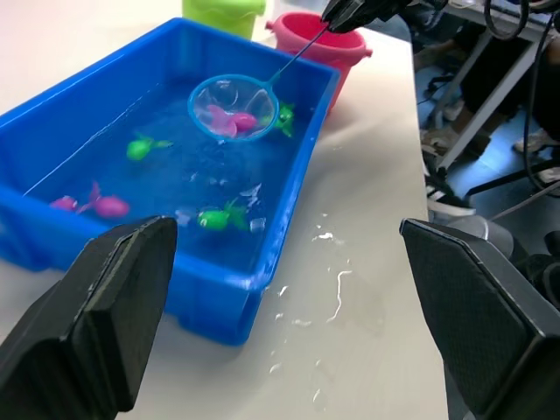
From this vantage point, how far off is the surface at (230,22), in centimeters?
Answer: 44.1 centimeters
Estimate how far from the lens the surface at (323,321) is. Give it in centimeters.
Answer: 25.4 centimeters
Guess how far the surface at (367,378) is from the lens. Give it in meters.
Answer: 0.231 meters
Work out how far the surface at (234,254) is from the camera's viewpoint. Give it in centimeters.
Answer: 26.2 centimeters
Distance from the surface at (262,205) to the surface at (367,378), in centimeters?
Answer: 15.5 centimeters
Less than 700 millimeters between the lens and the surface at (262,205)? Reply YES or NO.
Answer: YES
